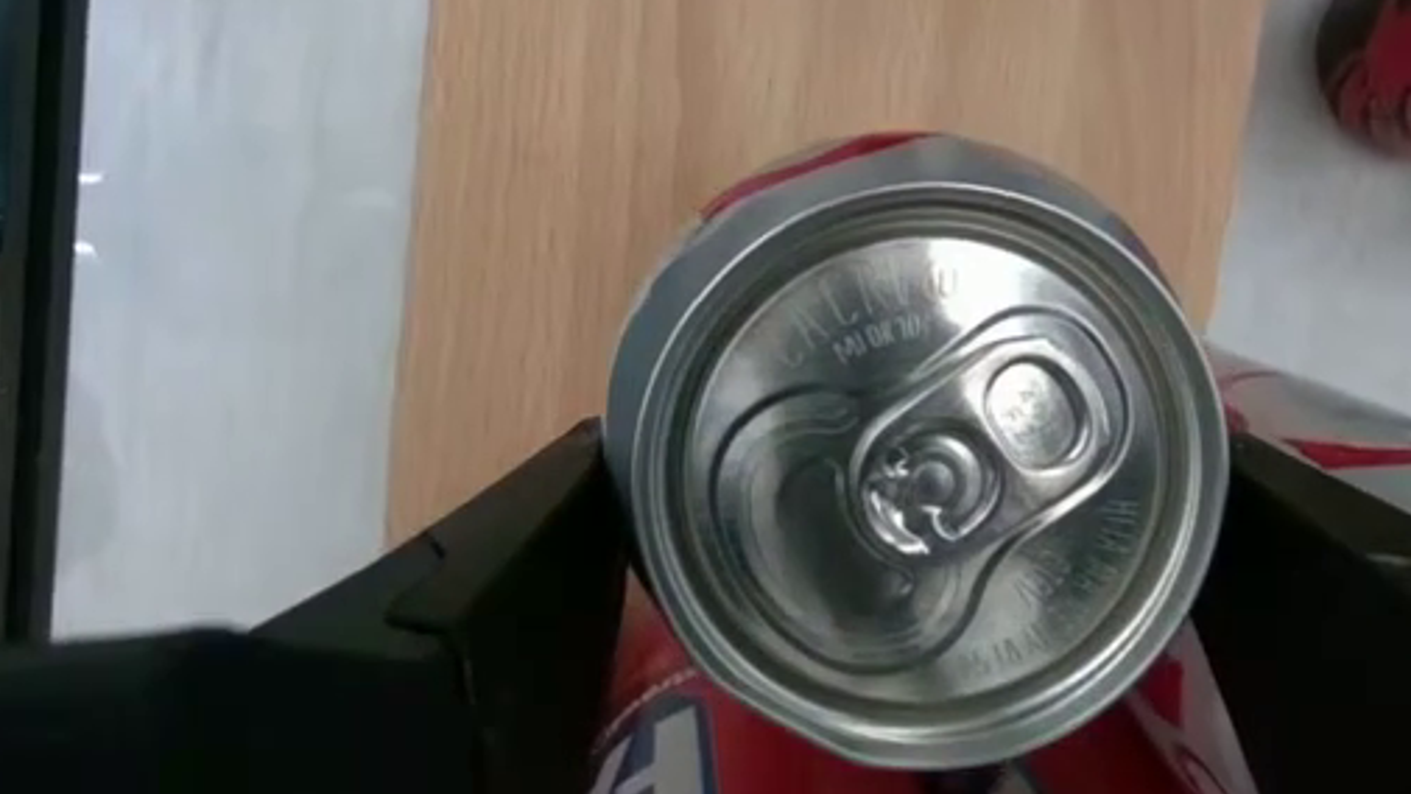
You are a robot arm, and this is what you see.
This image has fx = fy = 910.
The width of the silver can located at x=920, y=434 is 5.6cm.
The distance from the camera to the silver can located at x=920, y=434 is 8.5cm.
